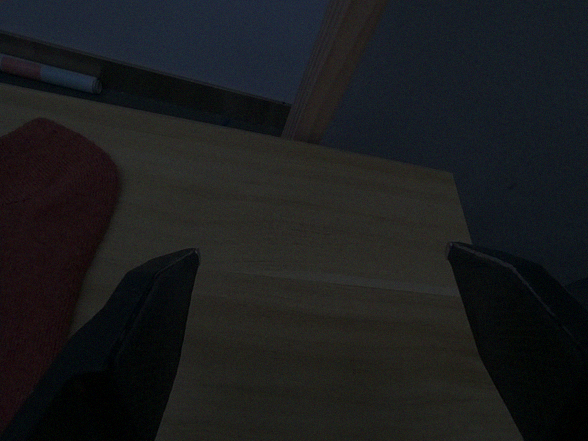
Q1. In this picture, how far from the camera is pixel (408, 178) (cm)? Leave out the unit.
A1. 26.9

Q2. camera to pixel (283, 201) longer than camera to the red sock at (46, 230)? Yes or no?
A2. yes

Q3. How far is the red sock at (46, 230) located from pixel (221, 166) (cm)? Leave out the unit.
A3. 10.0

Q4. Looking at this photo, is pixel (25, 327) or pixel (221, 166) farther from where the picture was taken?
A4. pixel (221, 166)

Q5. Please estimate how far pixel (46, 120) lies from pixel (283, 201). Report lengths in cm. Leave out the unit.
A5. 14.9

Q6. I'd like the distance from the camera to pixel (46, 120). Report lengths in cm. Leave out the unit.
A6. 21.1

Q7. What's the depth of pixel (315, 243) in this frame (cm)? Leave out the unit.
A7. 21.1

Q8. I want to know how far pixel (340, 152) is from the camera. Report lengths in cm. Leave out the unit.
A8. 26.8

